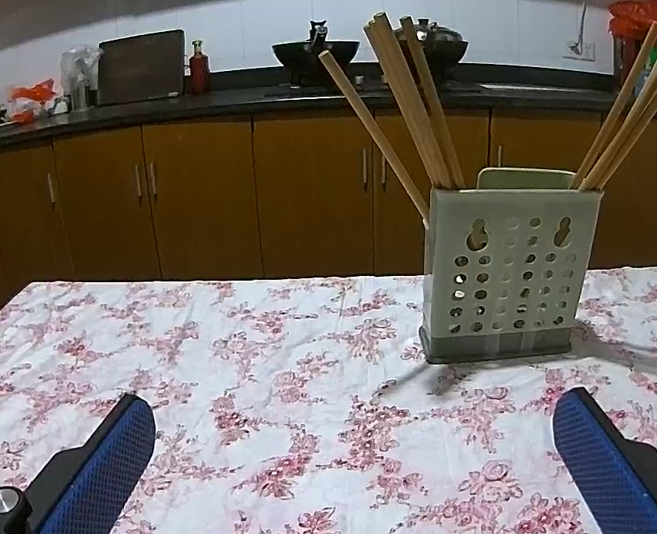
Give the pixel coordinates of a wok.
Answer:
[316, 51]

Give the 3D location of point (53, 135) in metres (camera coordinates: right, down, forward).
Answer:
(-0.989, -0.462, 1.473)

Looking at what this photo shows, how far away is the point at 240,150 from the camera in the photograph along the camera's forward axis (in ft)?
4.88

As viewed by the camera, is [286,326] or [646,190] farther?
[646,190]

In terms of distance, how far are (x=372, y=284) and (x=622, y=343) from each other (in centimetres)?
26.2

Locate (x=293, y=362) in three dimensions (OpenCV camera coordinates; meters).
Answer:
(-0.029, 0.078, 0.385)

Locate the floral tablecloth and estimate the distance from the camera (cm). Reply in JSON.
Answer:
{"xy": [277, 415], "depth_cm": 32.6}

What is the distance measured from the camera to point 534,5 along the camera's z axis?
1.75 m

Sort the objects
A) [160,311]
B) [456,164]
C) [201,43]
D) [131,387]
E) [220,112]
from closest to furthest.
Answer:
[456,164] < [131,387] < [160,311] < [220,112] < [201,43]

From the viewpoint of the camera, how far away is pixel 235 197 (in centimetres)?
154.8

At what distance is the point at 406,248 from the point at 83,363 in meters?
1.32

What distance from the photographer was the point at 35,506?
0.230 feet

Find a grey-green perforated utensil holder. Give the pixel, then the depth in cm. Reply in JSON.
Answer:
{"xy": [503, 274], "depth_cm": 34.7}

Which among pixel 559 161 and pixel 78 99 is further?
pixel 78 99

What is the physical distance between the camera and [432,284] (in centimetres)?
35.2

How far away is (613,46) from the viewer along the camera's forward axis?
171.5 centimetres

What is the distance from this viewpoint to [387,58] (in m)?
0.27

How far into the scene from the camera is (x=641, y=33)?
5.182 ft

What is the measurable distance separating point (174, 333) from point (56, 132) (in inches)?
56.41

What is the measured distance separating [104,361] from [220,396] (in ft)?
0.41
